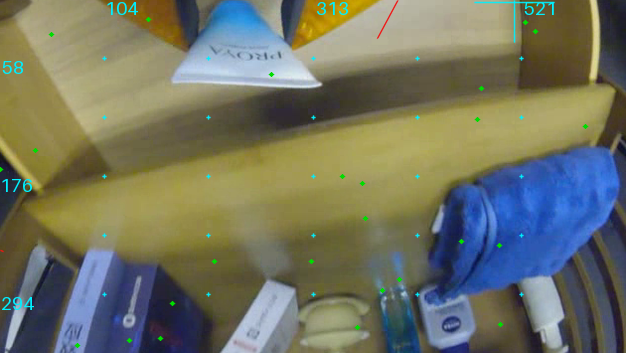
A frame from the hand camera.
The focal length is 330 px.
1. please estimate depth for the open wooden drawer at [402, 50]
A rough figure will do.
271 millimeters
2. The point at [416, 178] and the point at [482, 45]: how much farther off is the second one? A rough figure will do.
49 millimeters
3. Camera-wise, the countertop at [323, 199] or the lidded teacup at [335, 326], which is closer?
the countertop
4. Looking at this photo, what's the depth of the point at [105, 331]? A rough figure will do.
211 millimeters
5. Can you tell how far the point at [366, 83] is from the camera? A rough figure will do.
289 millimeters
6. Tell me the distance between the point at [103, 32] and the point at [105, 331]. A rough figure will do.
304 millimeters
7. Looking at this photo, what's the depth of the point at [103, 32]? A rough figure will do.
208 millimeters
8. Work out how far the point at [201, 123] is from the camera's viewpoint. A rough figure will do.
291 millimeters
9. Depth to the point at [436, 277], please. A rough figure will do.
374 millimeters
